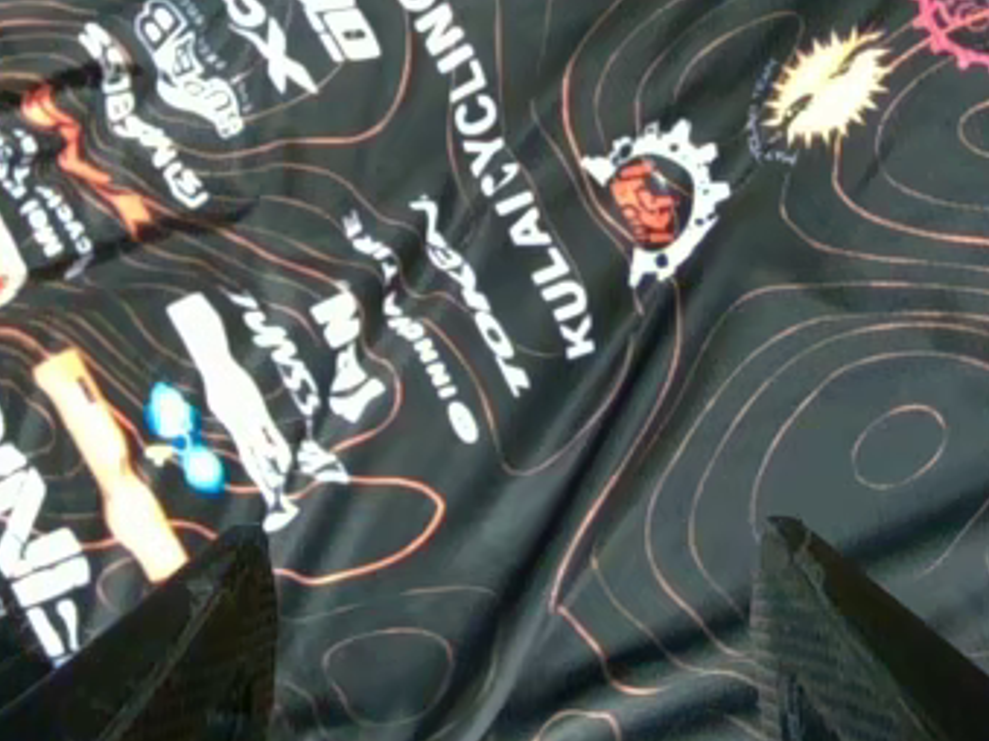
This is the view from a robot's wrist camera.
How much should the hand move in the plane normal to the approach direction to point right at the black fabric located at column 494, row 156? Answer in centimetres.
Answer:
0.5 cm to the left, then 2.3 cm down
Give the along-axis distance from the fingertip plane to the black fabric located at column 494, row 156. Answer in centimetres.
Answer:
about 20.4 cm
